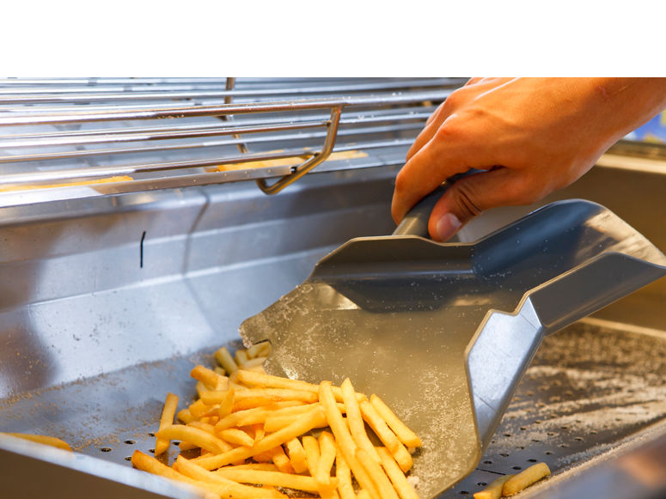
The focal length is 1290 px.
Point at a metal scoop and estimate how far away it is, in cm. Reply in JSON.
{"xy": [453, 319], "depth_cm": 71.1}
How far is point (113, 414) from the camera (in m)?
0.712
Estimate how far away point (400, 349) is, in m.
0.708
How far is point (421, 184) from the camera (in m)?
0.730
